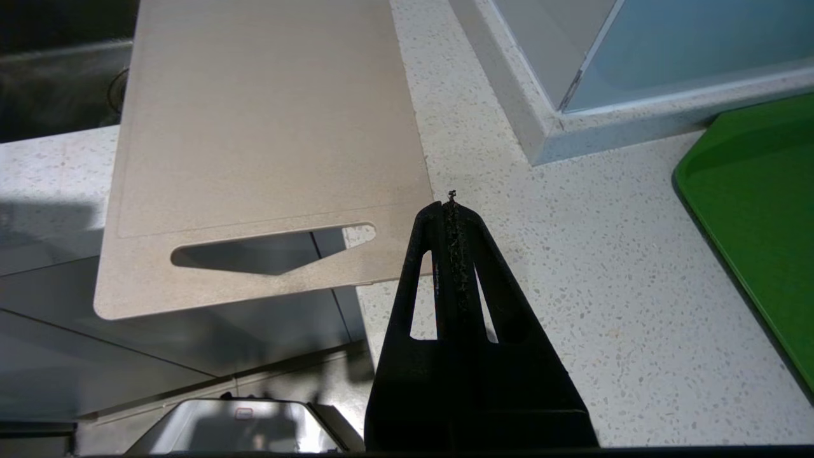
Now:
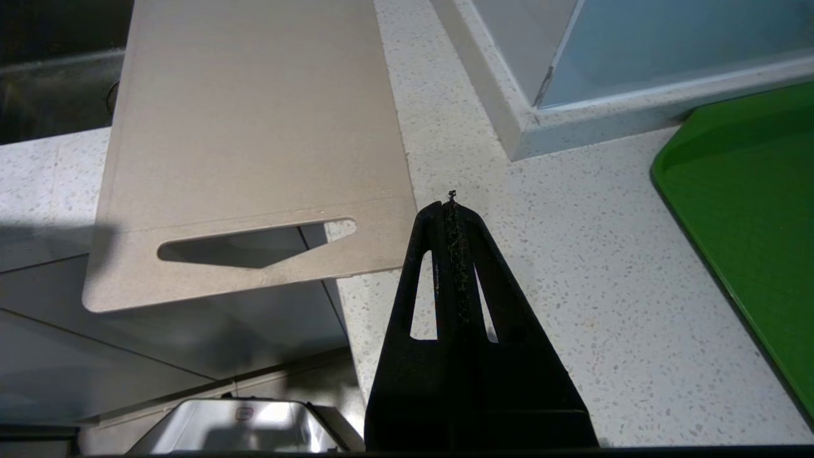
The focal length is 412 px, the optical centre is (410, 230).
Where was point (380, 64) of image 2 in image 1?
[397, 63]
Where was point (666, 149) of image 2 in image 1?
[689, 155]
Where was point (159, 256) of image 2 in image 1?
[172, 261]
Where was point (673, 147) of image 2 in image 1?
[697, 154]
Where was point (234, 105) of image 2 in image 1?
[248, 104]
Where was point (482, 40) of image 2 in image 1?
[504, 40]
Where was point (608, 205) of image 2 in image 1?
[631, 212]
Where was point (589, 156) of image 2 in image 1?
[611, 161]
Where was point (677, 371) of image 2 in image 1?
[702, 383]
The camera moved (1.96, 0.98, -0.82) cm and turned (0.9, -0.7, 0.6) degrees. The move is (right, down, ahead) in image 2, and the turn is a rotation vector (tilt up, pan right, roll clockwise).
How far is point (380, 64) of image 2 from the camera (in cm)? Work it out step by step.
Match in image 1: (397, 63)
Lens distortion: small
Without the rotation = (397, 63) rotated by (-0.9, 0.7, -0.6) degrees = (400, 71)
Parallax in x = 400 - 380 = 20 px
Pixels from centre = 400 - 410 = -10 px
Depth = (focal length · move right - pixels from centre · move ahead) / parallax = (412 · 1.96 - (-10) · (-0.82)) / 20 = (807.52 - 8.2) / 20 = 799.32 / 20 = 40.0 cm
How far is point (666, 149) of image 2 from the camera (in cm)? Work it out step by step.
Match in image 1: (689, 155)
Lens distortion: small
Without the rotation = (689, 155) rotated by (-0.9, 0.7, -0.6) degrees = (695, 158)
Parallax in x = 695 - 666 = 29 px
Pixels from centre = 695 - 410 = 285 px
Depth = (focal length · move right - pixels from centre · move ahead) / parallax = (412 · 1.96 - 285 · (-0.82)) / 29 = (807.52 - (-233.7)) / 29 = 1041.22 / 29 = 35.9 cm
